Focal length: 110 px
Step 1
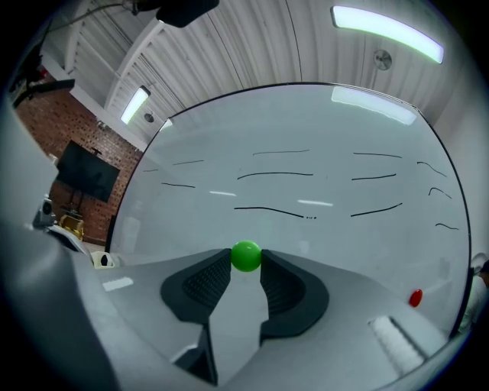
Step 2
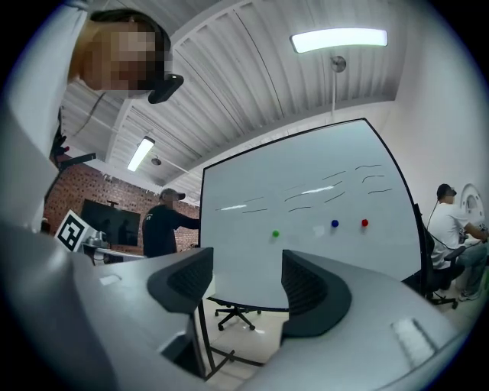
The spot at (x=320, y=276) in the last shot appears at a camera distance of 4.5 cm.
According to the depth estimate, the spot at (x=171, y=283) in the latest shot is 4.6 cm from the camera.
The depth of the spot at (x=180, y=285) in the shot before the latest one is 5.3 cm.
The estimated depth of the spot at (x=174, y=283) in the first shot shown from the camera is 5.4 cm.
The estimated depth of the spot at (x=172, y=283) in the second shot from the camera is 4.6 cm.
